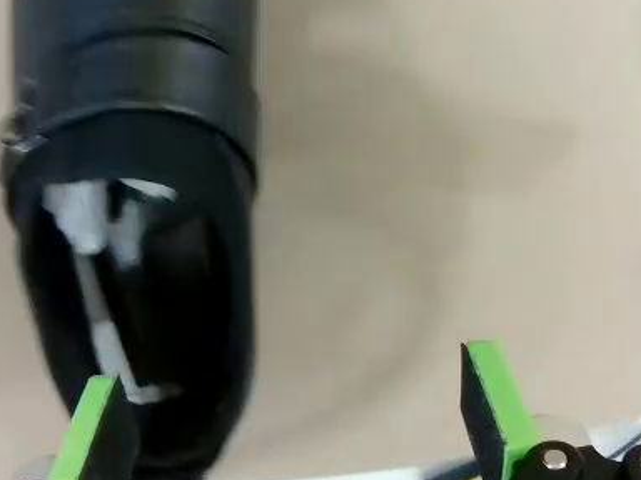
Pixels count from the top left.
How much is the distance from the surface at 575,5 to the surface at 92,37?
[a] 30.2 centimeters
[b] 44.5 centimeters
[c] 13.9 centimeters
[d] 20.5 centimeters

d

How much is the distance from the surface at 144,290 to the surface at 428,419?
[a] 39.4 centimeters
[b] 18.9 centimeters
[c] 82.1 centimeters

b

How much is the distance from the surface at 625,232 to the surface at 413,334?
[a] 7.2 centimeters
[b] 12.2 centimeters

b

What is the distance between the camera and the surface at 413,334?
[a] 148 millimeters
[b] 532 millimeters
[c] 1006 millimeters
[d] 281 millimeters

d

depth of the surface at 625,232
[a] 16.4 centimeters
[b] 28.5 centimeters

b

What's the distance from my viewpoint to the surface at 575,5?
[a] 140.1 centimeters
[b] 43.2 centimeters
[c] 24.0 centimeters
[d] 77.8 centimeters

c

